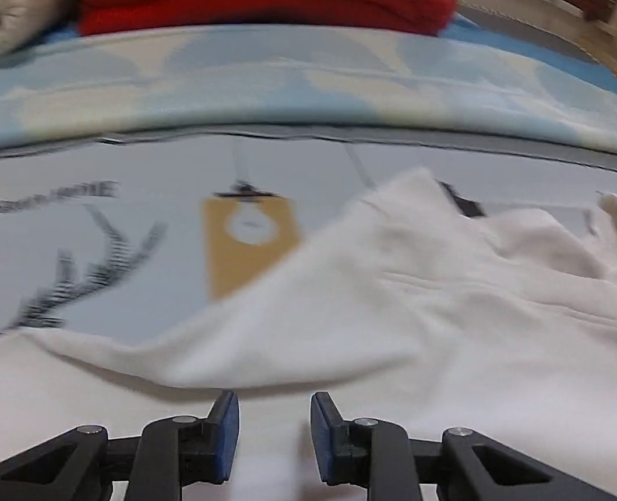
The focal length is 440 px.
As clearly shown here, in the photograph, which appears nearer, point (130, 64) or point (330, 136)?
point (330, 136)

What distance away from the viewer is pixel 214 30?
505 mm

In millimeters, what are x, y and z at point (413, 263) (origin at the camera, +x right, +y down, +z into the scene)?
(58, 6, 235)

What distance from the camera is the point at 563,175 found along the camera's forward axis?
1.311 ft

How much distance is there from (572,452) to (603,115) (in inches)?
26.05

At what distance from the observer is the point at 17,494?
5.4 cm

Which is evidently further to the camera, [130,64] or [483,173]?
[130,64]

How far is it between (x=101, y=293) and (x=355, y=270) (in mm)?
132

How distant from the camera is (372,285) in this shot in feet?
0.700

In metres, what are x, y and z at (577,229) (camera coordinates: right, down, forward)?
(0.237, -0.024, 0.330)

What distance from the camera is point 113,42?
46.7 centimetres

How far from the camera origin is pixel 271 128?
35.0 centimetres

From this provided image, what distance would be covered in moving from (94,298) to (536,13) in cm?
143.9

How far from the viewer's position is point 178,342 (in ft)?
0.555

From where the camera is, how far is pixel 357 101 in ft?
1.284

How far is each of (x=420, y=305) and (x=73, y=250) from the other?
19.6 centimetres

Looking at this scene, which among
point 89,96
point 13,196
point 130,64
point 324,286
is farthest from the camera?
point 130,64

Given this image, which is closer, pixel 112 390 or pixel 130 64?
pixel 112 390

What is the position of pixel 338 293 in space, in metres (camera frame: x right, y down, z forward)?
(0.014, 0.020, 0.205)

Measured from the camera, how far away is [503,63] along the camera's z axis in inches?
24.08

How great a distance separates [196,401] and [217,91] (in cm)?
29.6

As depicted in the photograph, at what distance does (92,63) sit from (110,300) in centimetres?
35.8

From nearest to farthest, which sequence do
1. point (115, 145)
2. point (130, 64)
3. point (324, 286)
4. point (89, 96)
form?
point (324, 286) → point (115, 145) → point (89, 96) → point (130, 64)
